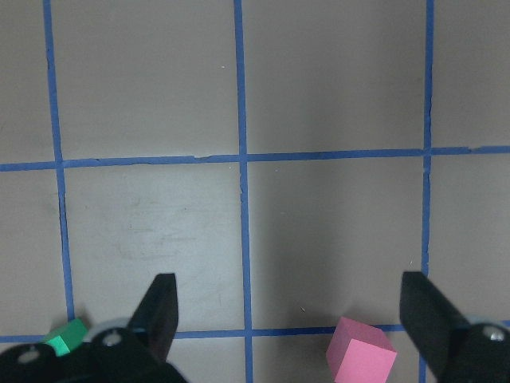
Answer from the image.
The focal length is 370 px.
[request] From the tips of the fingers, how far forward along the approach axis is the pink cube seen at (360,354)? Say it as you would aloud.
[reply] twenty-five centimetres
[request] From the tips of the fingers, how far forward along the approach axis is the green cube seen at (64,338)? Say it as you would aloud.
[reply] twenty-five centimetres
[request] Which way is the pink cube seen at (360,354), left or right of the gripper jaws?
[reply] right
